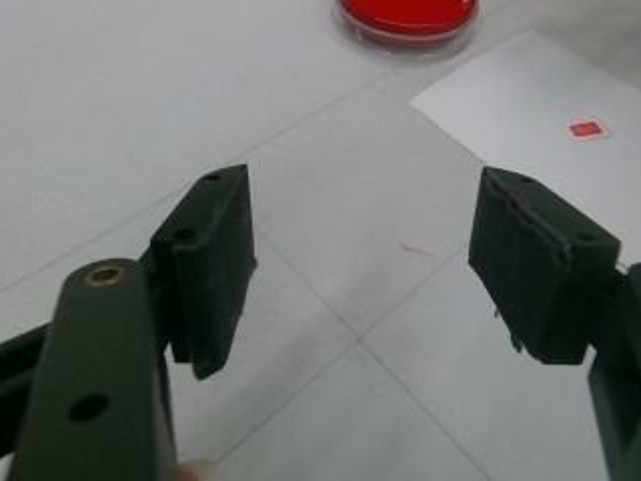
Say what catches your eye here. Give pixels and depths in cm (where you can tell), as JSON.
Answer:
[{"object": "red square", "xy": [587, 131], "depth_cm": 20.2}, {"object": "dish", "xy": [409, 15]}]

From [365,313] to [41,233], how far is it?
123 millimetres

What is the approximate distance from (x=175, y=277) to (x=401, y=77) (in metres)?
0.181

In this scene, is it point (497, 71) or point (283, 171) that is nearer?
point (283, 171)

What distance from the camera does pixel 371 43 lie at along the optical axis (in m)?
0.230

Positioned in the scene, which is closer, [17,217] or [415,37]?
[17,217]

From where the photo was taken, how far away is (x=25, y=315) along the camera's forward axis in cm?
14.6

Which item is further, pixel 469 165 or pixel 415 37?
pixel 415 37

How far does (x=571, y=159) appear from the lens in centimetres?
19.1

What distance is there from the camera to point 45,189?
175 mm

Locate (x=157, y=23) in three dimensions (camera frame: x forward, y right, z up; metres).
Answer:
(0.236, -0.088, 0.117)

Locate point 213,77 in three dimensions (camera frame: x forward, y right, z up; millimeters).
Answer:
(214, -52, 80)

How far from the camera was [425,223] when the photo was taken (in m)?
0.171

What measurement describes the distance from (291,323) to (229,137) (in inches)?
3.61

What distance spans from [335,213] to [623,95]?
0.169 m

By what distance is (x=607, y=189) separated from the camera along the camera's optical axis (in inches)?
7.20

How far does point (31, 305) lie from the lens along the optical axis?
14.9cm

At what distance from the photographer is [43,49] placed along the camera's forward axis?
0.221 metres
